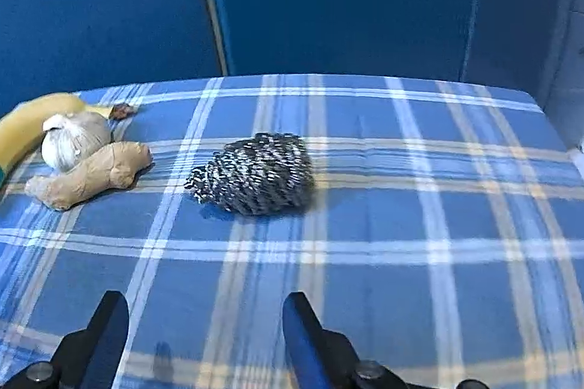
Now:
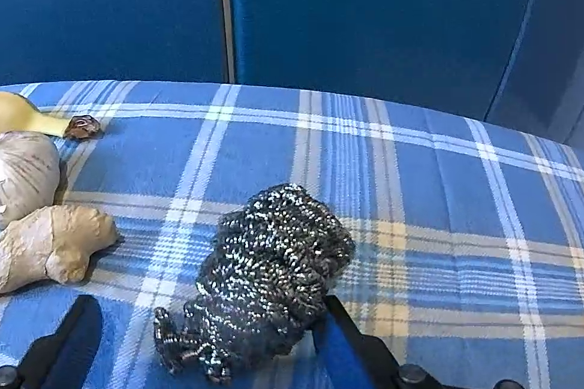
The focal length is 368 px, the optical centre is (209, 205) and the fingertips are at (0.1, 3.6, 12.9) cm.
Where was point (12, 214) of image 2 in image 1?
[83, 155]
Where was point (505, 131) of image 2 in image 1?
[420, 81]
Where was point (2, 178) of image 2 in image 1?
[77, 134]
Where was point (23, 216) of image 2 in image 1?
[91, 154]
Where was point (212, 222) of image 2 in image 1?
[208, 148]
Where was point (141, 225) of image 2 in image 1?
[165, 155]
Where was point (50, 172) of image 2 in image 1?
[106, 132]
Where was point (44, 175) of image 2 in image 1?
[102, 133]
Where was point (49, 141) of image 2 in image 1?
[103, 115]
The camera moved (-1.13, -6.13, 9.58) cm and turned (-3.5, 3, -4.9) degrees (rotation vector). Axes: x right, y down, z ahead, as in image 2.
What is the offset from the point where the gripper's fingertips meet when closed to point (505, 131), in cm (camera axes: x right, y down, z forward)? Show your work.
Match in image 1: (420, 81)
Lens distortion: too large to triangulate
Estimated depth ~ 17.1 cm
Right of the camera ~ 18.4 cm
Down from the camera ~ -4.6 cm
From the fingertips = (right, down, depth) - fingertips = (18.4, -4.6, 17.1) - (0.1, 3.6, 12.9) = (18.3, -8.2, 4.2) cm
If I closed now, would that point be between the fingertips? no
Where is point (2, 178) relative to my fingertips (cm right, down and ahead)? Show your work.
Match in image 1: (77, 134)
Lens distortion: noticeable, but triangulation still works here
Corrected for the turn = (77, 134) rotated by (3.5, -3, 4.9) degrees = (60, 96)
Disparity in y = 96 - 178 = -82 px
Pixels from centre = 96 - 205 = -109 px
Depth = (focal length * move down - pixels from centre * move ahead) / disparity = (368 * (-6.13) - (-109) * 9.58) / (-82) = (-2255.84 - (-1044.22)) / (-82) = -1211.62 / (-82) = 14.8 cm
Right of the camera ~ -9.4 cm
Down from the camera ~ -1.2 cm
From the fingertips = (right, down, depth) - fingertips = (-9.4, -1.2, 14.8) - (0.1, 3.6, 12.9) = (-9.5, -4.8, 1.9) cm
If I closed now, would that point be between the fingertips? no
